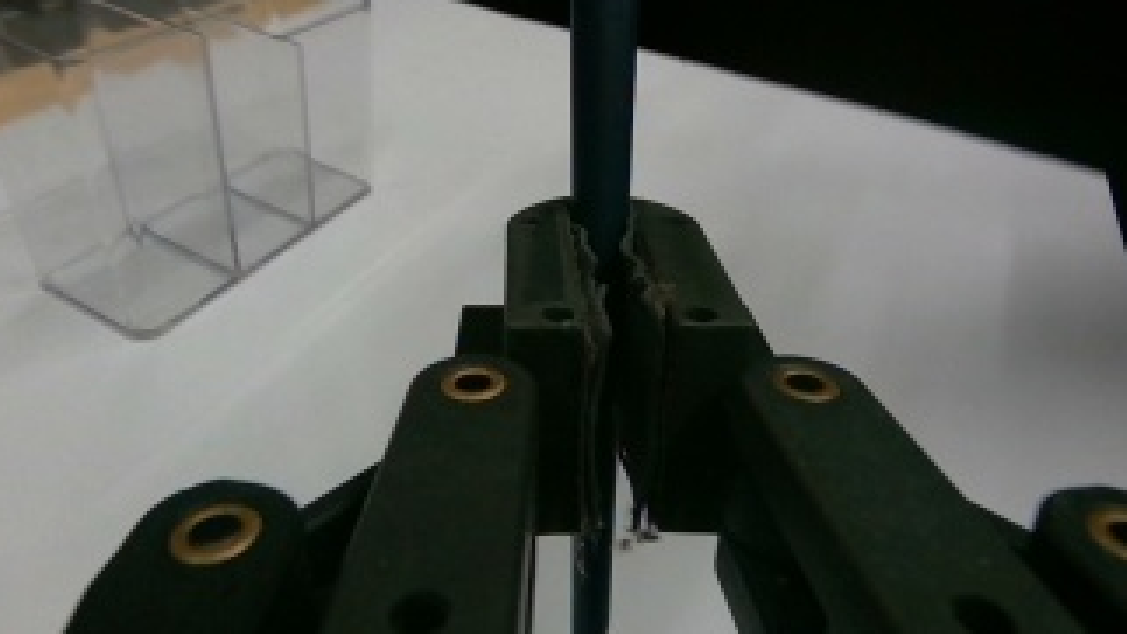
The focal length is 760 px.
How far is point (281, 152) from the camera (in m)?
0.284
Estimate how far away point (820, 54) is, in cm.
74.6
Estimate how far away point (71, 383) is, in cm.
23.9
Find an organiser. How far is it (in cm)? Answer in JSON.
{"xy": [166, 71], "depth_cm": 22.6}
